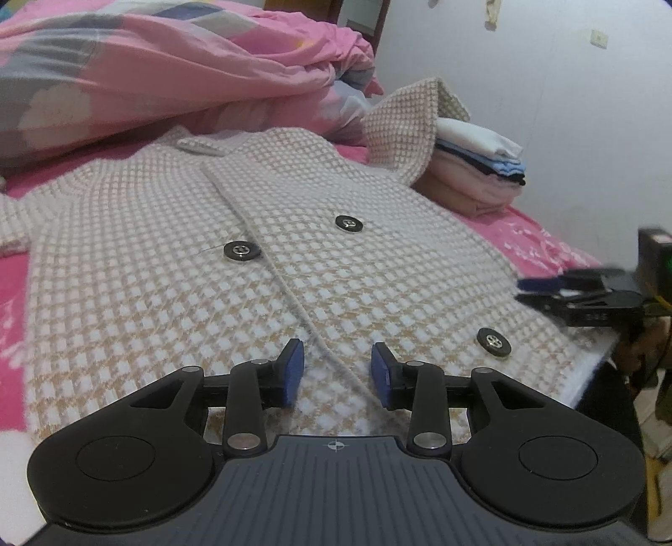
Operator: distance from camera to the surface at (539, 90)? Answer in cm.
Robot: It's roughly 97.3 centimetres from the lens.
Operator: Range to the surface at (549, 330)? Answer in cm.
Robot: 22.0 centimetres.
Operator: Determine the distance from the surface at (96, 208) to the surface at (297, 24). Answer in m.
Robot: It's about 0.659 metres.
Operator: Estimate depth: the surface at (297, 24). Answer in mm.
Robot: Estimated at 577 millimetres.
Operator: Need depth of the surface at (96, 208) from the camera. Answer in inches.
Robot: Approximately 9.0 inches.
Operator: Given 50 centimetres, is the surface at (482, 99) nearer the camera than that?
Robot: No
